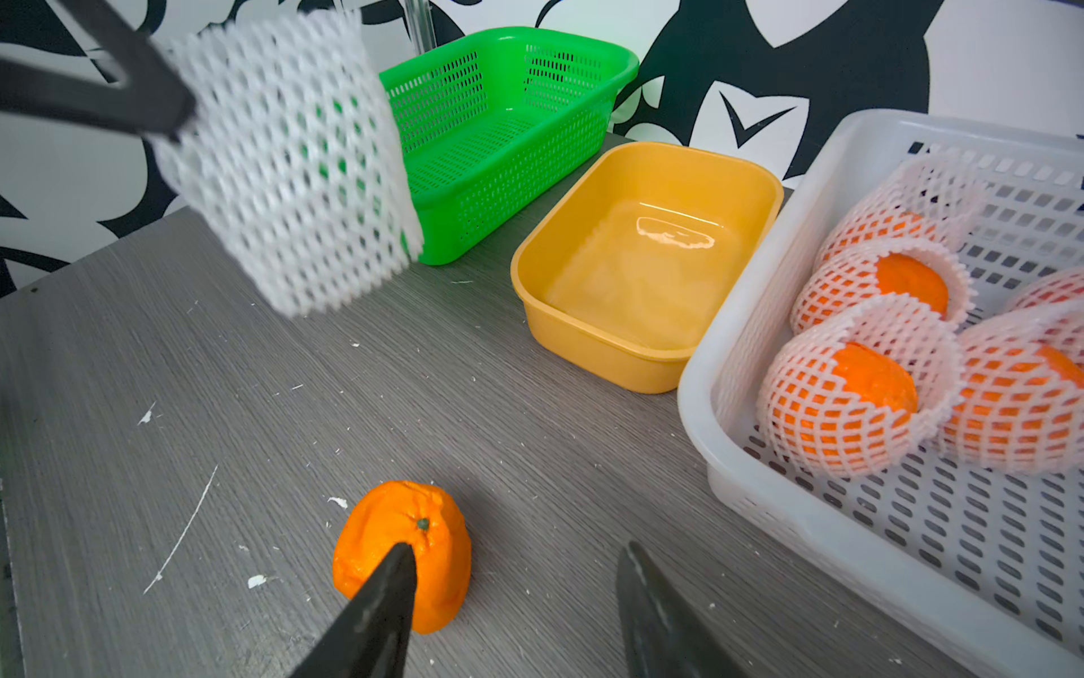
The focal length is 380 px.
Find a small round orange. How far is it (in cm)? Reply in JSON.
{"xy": [412, 514], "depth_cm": 19.9}
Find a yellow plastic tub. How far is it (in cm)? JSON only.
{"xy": [630, 262], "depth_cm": 37.4}
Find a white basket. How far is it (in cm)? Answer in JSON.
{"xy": [957, 542], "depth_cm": 21.3}
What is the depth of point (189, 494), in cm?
28.1
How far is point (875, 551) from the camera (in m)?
0.13
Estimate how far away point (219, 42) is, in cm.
12.8
